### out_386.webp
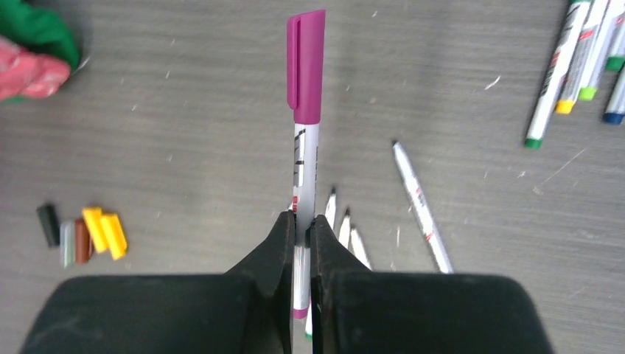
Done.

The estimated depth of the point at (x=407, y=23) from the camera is 24 cm.
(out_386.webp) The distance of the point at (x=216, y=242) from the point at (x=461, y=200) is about 21 cm.
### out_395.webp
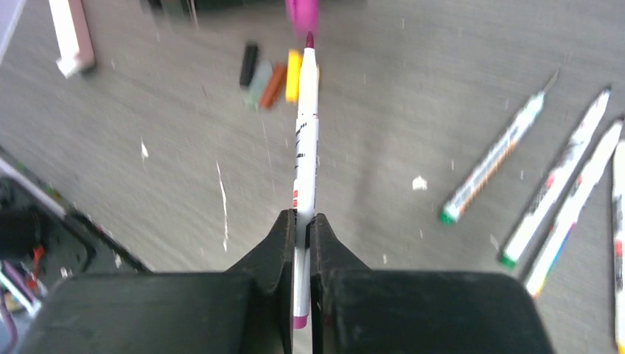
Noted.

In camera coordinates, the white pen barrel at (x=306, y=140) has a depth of 13 cm.
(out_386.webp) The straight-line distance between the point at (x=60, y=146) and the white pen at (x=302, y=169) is 28 cm.
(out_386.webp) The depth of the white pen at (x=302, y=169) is 13 cm.
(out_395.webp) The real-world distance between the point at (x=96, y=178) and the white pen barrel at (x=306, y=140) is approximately 34 cm.
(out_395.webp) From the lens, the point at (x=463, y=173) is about 23 cm away.
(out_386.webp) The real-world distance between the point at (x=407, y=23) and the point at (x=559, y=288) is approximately 24 cm.
